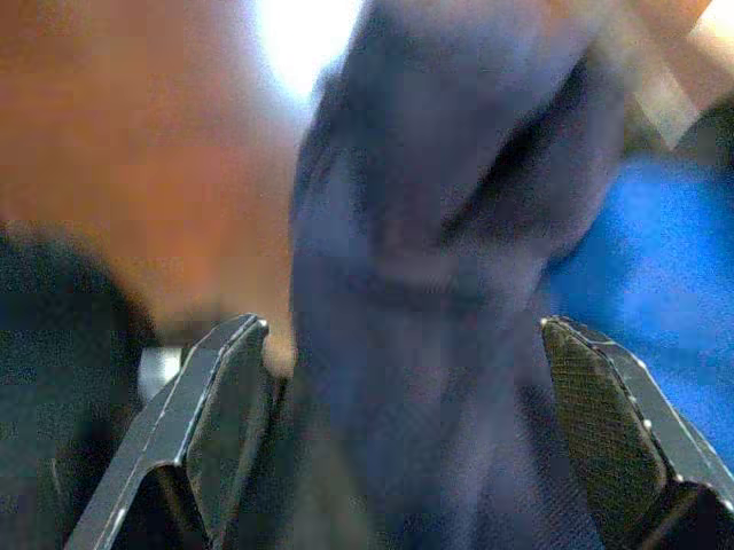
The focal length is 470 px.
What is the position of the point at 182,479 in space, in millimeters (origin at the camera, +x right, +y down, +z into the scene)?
(-25, 29, 66)

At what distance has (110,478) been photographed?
0.064 meters

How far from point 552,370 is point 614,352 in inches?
0.90

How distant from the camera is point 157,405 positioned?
0.244 feet

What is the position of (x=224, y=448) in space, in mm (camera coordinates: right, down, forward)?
(-24, 30, 81)

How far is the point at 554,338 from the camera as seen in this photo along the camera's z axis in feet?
0.347

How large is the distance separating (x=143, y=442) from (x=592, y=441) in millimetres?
76

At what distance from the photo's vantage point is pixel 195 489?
69 millimetres

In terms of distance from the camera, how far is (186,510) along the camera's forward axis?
69mm

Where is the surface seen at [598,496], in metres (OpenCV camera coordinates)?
(0.042, 0.039, 0.083)

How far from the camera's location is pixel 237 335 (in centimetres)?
9.5

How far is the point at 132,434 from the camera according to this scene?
7.0cm

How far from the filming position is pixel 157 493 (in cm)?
6.4

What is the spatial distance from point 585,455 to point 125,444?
0.264ft

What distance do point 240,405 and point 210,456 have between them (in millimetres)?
17

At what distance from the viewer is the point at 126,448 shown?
6.8 cm
